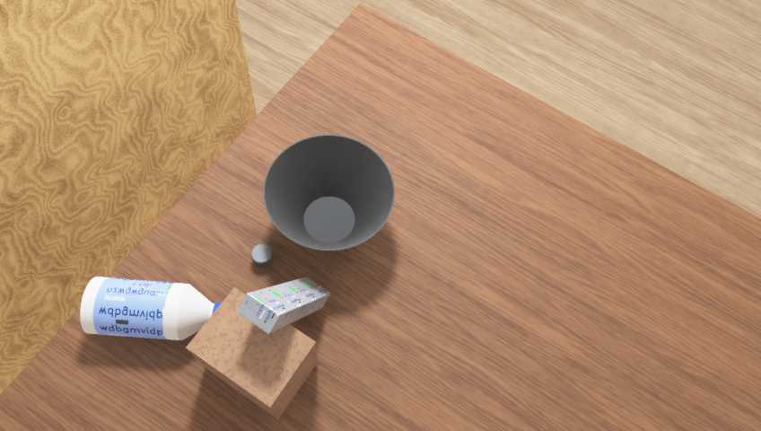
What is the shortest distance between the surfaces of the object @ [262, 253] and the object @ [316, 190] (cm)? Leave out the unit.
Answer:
4.0
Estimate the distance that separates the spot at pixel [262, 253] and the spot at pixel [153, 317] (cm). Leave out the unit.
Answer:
16.0
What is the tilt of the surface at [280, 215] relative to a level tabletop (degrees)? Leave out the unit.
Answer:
63
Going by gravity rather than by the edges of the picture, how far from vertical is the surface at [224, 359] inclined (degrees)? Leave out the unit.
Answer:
90
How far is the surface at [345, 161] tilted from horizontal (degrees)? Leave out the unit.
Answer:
63
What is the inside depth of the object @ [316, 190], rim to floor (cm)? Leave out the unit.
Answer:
9.0
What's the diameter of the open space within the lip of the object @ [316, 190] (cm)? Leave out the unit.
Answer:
16.6
